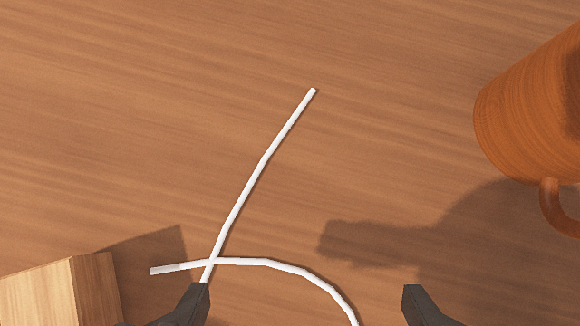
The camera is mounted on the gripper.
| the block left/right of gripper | left |
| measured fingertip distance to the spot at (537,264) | 17.1 centimetres |
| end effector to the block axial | 1.2 centimetres |
